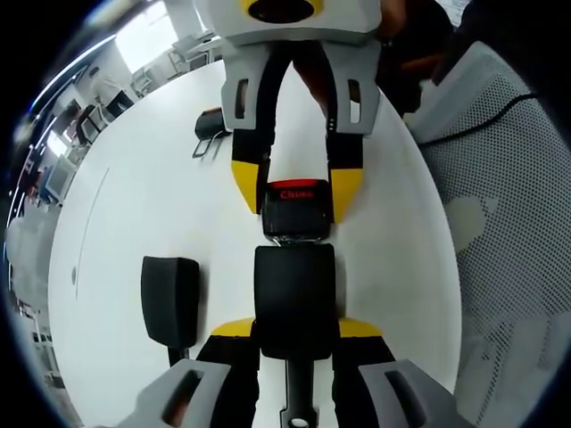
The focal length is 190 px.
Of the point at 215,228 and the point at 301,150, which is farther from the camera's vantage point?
the point at 301,150

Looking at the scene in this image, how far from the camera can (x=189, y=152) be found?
0.196 meters

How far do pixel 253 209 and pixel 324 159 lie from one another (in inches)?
3.20

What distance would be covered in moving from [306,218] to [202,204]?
103 mm

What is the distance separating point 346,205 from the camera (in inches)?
5.16

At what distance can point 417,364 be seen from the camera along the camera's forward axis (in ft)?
0.311

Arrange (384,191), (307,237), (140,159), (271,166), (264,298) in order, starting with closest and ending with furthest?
(264,298) < (307,237) < (384,191) < (271,166) < (140,159)

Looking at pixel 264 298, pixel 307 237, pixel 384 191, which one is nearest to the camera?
pixel 264 298

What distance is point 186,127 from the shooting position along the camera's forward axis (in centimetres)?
22.2

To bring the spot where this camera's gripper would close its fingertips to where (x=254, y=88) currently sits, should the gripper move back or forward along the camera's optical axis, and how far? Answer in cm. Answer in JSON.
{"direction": "back", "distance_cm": 2.4}

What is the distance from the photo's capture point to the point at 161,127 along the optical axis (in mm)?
244

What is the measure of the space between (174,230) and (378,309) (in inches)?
7.48

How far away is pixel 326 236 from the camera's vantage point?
132 mm

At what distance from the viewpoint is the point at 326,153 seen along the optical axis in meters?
0.170

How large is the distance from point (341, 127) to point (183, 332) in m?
0.175

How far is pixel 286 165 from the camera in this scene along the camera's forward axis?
0.169 m

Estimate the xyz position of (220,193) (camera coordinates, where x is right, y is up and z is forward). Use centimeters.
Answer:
(-7.0, 3.2, 16.5)

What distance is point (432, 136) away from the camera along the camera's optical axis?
16.6 centimetres

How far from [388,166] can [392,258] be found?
8.9 centimetres

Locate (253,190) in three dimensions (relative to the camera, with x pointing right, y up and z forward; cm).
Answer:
(-3.0, 2.8, 13.3)

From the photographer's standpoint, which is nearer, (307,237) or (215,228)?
(307,237)

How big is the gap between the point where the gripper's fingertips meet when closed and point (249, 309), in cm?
3.8

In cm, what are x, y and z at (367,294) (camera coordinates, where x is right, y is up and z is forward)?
(5.1, -4.7, 12.2)

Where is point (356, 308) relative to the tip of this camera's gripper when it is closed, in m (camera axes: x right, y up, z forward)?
(0.039, 0.002, 0.004)

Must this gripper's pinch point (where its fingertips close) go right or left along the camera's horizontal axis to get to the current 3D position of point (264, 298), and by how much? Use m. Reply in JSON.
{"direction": "left", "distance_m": 0.022}

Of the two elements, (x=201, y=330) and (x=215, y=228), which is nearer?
(x=201, y=330)
